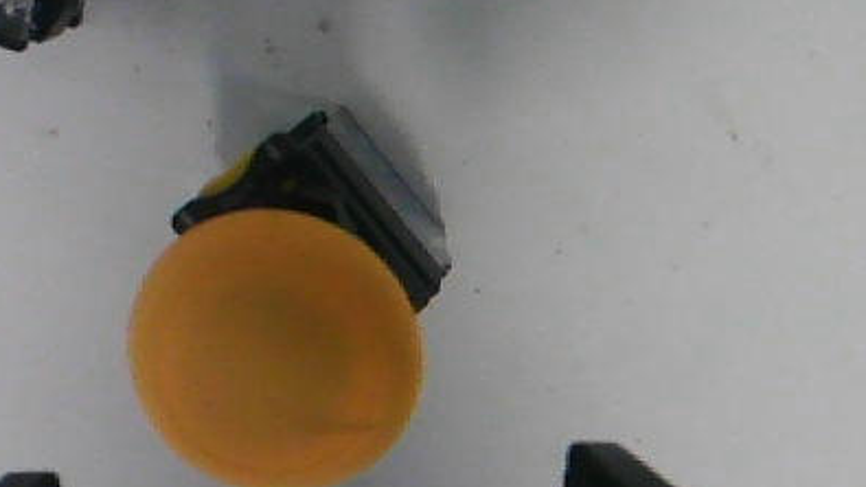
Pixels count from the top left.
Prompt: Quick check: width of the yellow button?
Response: 0.04 meters

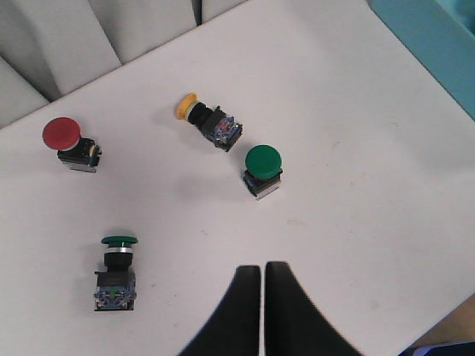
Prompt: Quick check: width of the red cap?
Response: 0.04 meters

